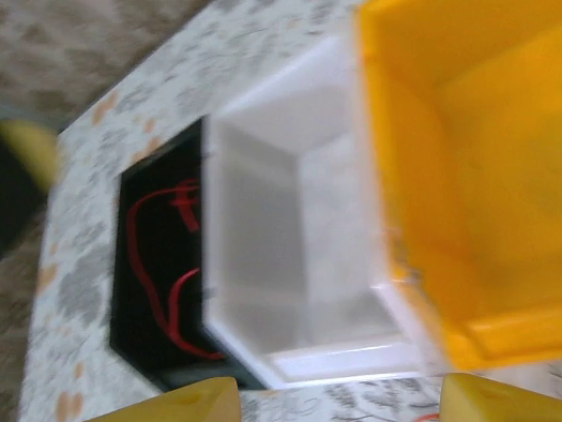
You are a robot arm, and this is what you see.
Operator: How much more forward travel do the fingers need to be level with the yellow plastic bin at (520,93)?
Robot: approx. 17 cm
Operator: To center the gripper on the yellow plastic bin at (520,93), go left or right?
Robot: right
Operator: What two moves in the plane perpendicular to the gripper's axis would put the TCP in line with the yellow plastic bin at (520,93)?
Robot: right: 10 cm and up: 5 cm
